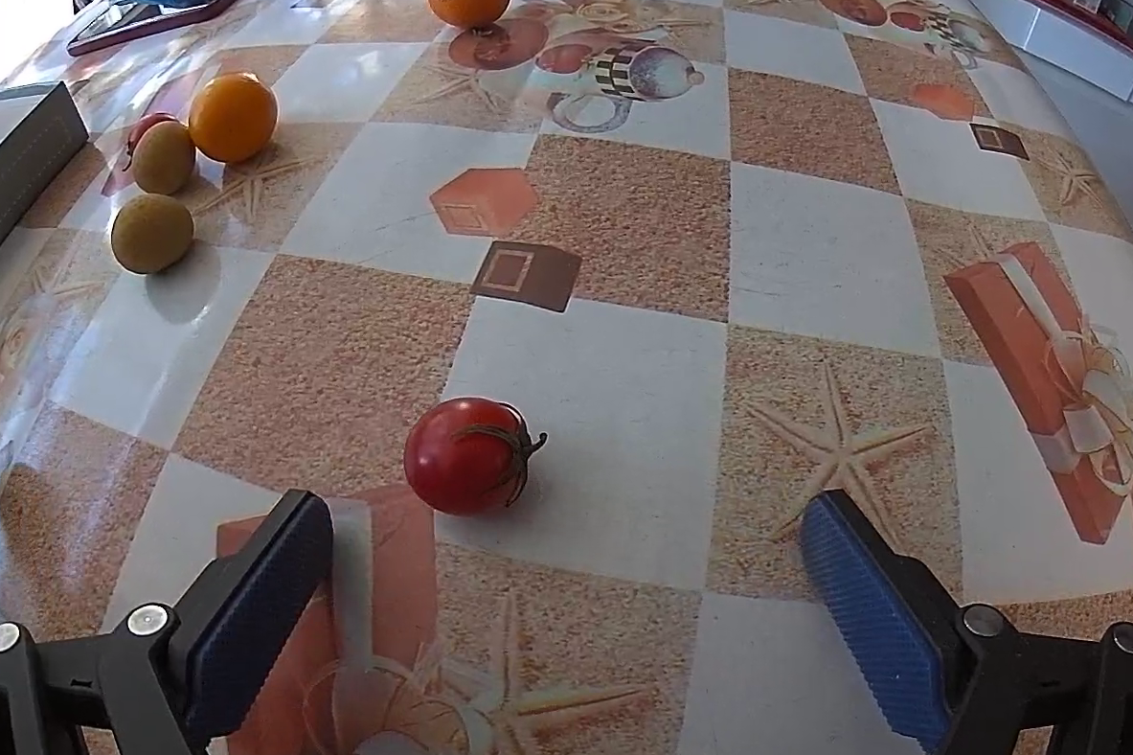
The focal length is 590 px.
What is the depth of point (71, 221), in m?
0.174
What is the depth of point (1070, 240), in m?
0.158
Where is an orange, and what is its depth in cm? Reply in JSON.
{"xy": [231, 125], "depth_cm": 16.9}
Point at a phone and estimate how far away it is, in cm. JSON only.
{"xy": [124, 16], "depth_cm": 29.9}
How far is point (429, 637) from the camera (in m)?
0.100
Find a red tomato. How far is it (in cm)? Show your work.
Position in the image: (470, 449)
Endpoints: (412, 430), (526, 482)
Span in pixels = sqrt((526 - 412)^2 + (482 - 430)^2) = 125 px
Physical span ≈ 2.3 cm
Distance = focal length * physical span / span in pixels = 590 * 2.3 / 125 = 10.9 cm
